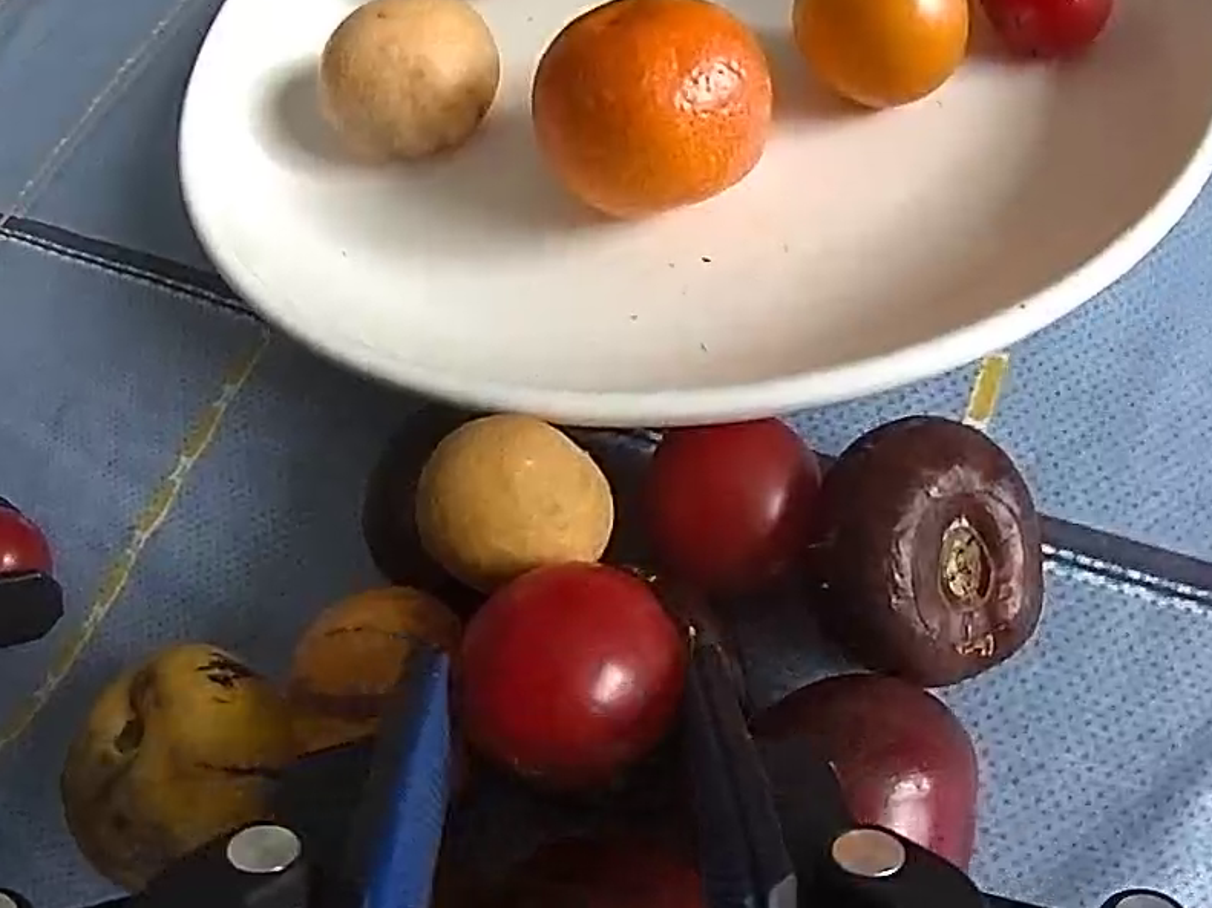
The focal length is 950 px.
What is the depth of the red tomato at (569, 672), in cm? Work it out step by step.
Physical size ≈ 2.9 cm
Edges: (549, 784), (589, 564)
Apparent size = √((589 − 549)² + (784 − 564)²) = 224 px
Depth = focal length × physical size / apparent size = 950 × 2.9 / 224 = 12.3 cm
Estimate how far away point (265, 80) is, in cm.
23.8
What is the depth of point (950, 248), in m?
0.17
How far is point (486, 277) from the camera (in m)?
0.20
